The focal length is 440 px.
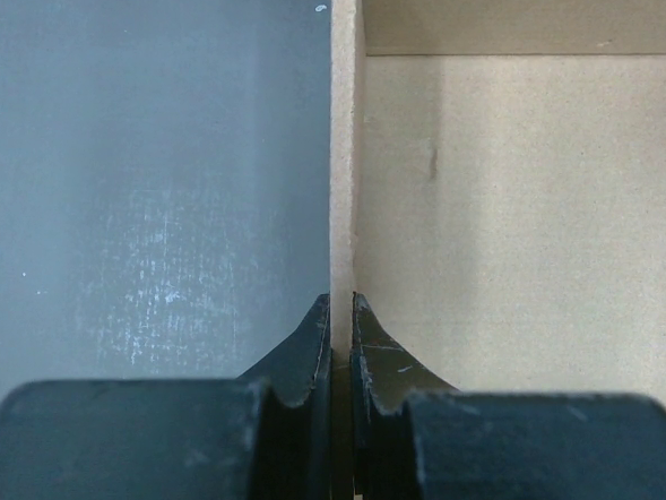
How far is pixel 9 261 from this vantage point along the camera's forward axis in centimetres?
16.8

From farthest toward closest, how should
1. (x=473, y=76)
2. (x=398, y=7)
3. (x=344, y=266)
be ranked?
1. (x=473, y=76)
2. (x=398, y=7)
3. (x=344, y=266)

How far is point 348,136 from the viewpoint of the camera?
0.099 m

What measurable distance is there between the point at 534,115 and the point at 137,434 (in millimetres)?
167

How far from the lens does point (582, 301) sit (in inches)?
6.37

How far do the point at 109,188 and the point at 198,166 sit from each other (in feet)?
0.115

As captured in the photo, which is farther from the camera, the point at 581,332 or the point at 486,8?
the point at 581,332

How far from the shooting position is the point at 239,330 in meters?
0.165

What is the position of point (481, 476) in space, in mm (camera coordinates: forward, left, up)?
(29, -10, -15)

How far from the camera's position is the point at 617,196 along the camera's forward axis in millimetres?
160

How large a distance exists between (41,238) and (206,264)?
6.4 centimetres

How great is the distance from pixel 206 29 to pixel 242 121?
0.037 meters

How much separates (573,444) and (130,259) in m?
0.165

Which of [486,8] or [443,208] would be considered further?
[443,208]

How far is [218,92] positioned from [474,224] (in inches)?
4.21

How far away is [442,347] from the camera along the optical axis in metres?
0.164

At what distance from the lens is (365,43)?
0.152 metres

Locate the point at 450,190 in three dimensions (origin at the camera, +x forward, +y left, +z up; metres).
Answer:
(0.161, -0.043, 0.022)

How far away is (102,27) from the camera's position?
166 millimetres

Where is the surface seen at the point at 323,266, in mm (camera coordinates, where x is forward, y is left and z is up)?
(164, 3, -6)

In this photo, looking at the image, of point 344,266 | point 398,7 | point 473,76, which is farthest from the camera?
point 473,76

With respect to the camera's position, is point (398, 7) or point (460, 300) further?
point (460, 300)

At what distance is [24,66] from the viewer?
0.168 metres
